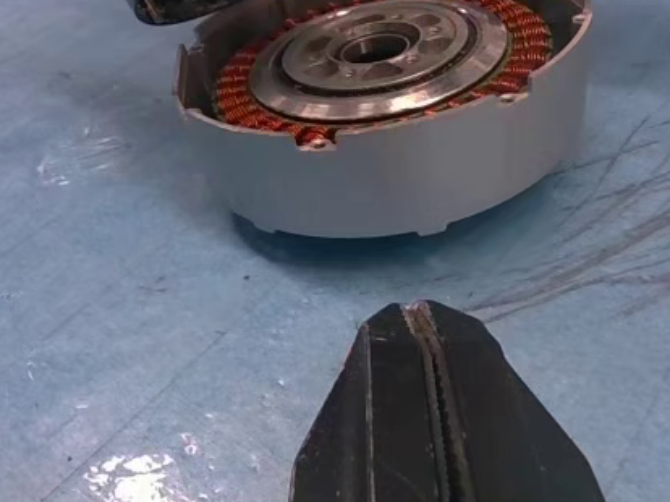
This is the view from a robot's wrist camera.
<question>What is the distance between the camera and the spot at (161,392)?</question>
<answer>14.3 centimetres or so.</answer>
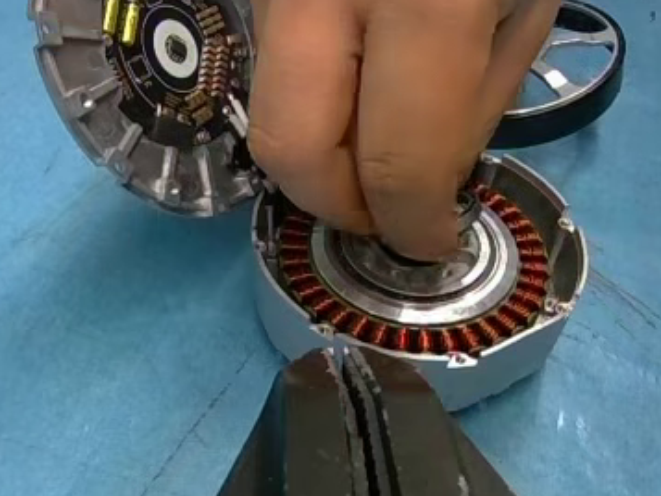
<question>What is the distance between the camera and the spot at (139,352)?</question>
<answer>22.4 centimetres or so.</answer>
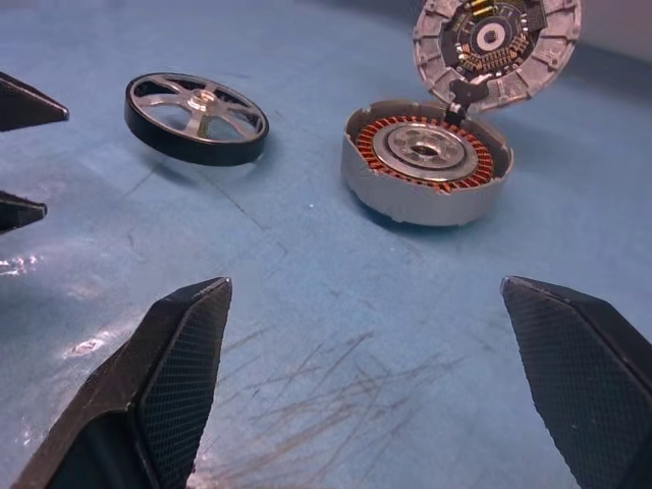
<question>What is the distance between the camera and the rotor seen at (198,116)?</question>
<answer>27.3 centimetres or so.</answer>
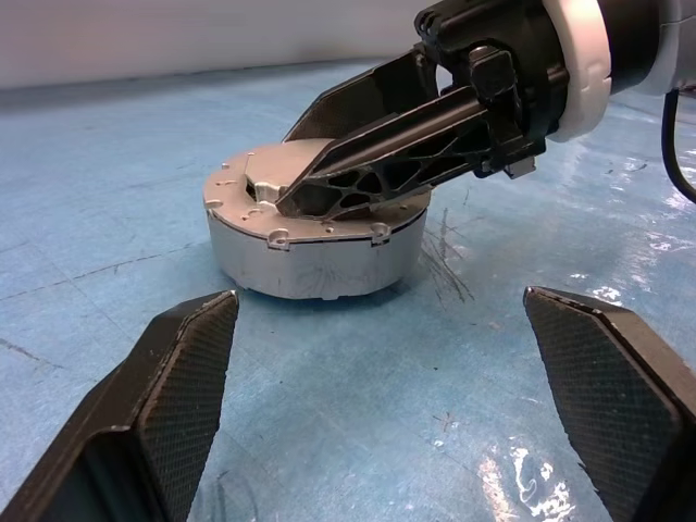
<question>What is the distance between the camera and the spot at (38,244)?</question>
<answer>22.5 centimetres or so.</answer>
